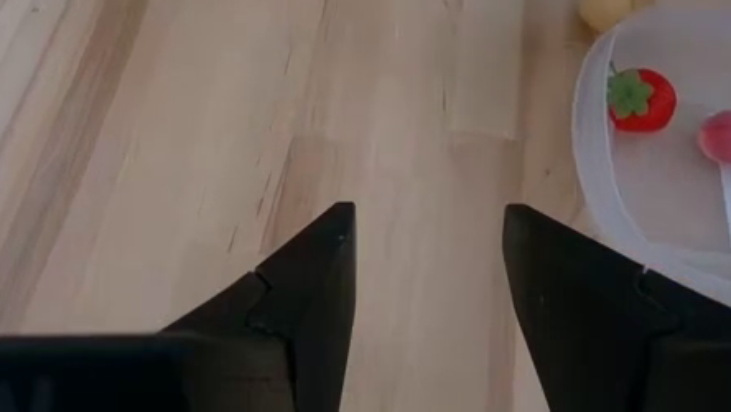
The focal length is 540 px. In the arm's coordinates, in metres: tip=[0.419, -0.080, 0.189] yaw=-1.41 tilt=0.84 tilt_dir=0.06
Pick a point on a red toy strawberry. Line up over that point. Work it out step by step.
Red toy strawberry: at (639, 94)
Spot straight below the gripper: (364, 346)
Error right in the picture ≈ 0.158 m
Error up in the picture ≈ 0.135 m
Picture right, in the arm's axes = (cos(yaw), sin(yaw)) = (cos(-1.41), sin(-1.41)) = (0.160, -0.987)
Picture up, in the arm's axes = (-sin(yaw), cos(yaw)) = (0.987, 0.160)
Move = error right × picture right + error up × picture up = 0.158 × (0.160, -0.987) + 0.135 × (0.987, 0.160) = (0.159, -0.134) m
Target = tip + move = (0.419, -0.080) + (0.159, -0.134) = (0.578, -0.214) m
Distance to move = √(0.159² + (-0.134)²) = 0.208 m
Lined up to begin with (within 0.02 m)? 0.208 ≥ 0.02, so no
